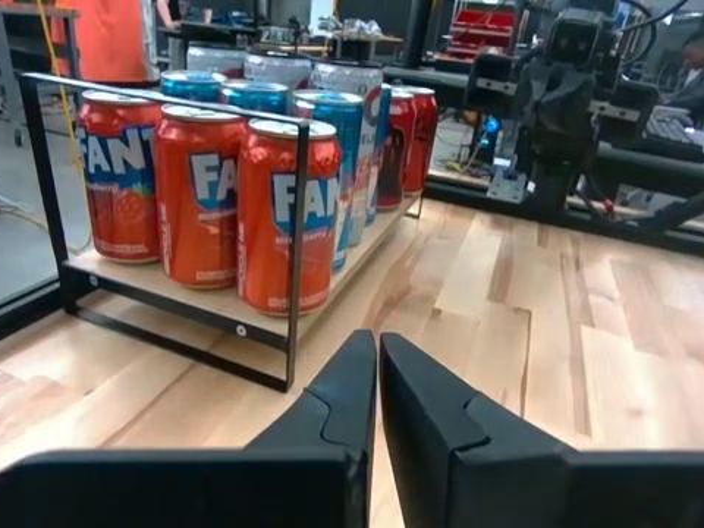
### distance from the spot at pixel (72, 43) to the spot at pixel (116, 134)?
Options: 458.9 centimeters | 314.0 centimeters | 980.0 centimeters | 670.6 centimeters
458.9 centimeters

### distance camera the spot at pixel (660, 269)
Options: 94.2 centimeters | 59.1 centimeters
59.1 centimeters

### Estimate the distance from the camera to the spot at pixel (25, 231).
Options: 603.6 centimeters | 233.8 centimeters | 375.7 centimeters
233.8 centimeters

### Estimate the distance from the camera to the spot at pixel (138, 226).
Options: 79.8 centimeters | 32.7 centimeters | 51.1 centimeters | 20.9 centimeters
32.7 centimeters

